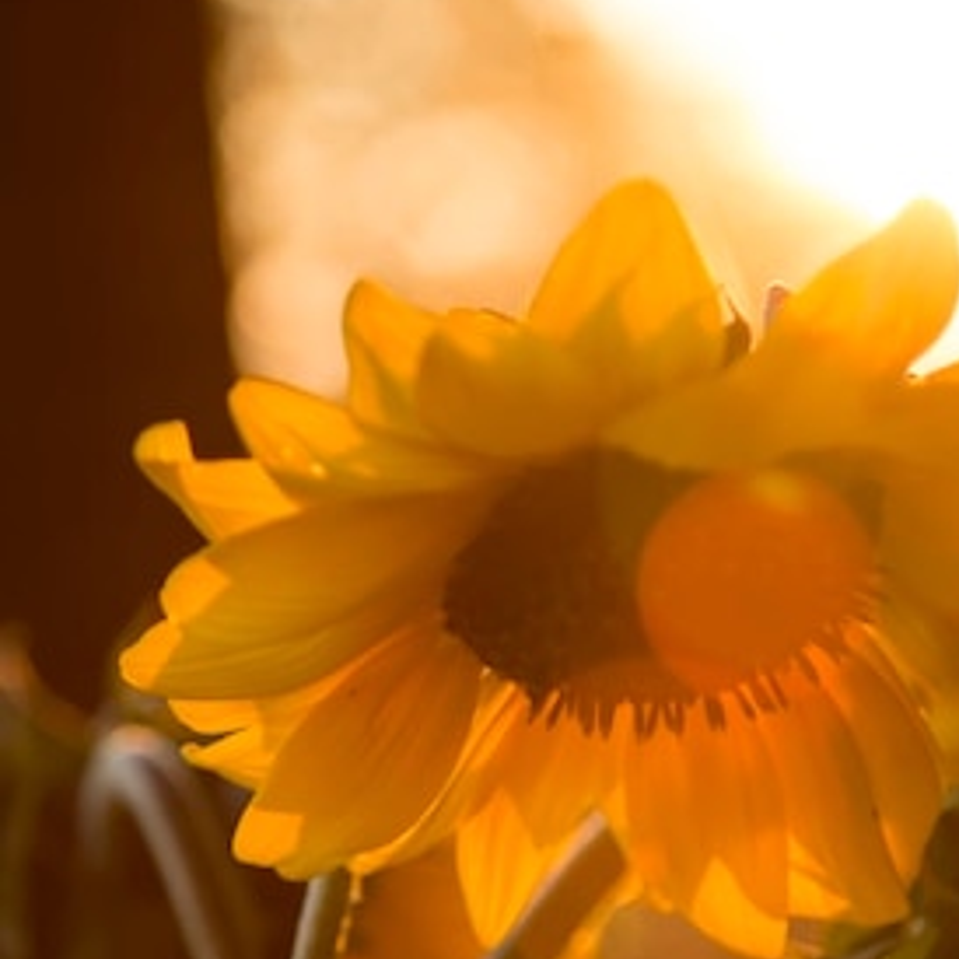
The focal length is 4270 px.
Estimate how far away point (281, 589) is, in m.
0.563
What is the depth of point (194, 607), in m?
0.559
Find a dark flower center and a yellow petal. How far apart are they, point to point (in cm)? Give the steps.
Dark flower center: pixel (659, 586), depth: about 57.5 cm
Yellow petal: pixel (302, 593), depth: about 56.5 cm
Offset in the image plane: about 4.7 cm
Depth offset = 57.5 - 56.5 = 1.0 cm
Straight-line distance = sqrt(offset in the image plane^2 + depth offset^2) = sqrt(4.7^2 + 1.0^2) = 4.8 cm
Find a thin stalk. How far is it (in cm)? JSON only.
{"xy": [187, 883], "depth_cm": 68.6}
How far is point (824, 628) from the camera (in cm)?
58.4
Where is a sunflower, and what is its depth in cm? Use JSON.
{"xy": [659, 572], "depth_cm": 57.2}
